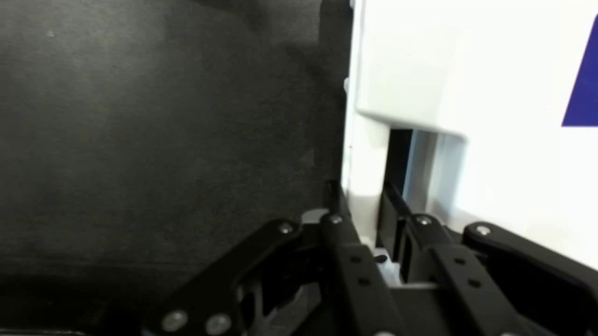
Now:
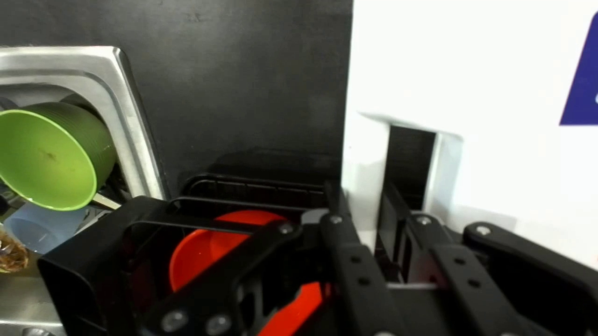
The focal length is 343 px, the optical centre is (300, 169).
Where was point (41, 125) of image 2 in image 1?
out of view
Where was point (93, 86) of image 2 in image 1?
out of view
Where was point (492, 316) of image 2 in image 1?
on the gripper
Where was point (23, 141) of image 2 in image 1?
out of view
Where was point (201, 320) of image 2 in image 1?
on the gripper
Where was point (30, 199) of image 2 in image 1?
out of view
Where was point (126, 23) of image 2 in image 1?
out of view
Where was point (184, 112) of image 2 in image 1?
out of view
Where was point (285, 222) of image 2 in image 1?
on the gripper
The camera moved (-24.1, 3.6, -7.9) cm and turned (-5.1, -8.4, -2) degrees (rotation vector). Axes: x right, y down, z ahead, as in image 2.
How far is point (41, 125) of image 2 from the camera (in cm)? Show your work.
In image 1: out of view, so can't triangulate
Estimated depth ≈ 44.1 cm
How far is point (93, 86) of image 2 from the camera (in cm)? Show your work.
In image 1: out of view, so can't triangulate
Estimated depth ≈ 32.1 cm
